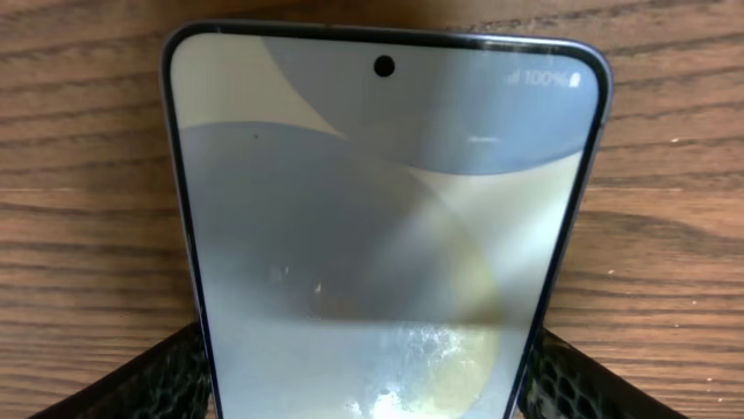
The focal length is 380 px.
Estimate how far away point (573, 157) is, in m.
0.065
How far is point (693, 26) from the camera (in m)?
0.065
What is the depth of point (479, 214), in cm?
6.9
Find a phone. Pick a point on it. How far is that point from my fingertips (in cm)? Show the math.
Where the fingertips would meet: at (369, 344), depth: about 9.5 cm
Phone: at (384, 147), depth: about 6.4 cm
Forward = object depth - fingertip depth = 6.4 - 9.5 = -3.1 cm
Right of the fingertips: about 0.3 cm
Down from the fingertips: about -4.4 cm
Straight-line distance = sqrt(forward^2 + right^2 + down^2) = sqrt((-3.1)^2 + 0.3^2 + (-4.4)^2) = 5.4 cm
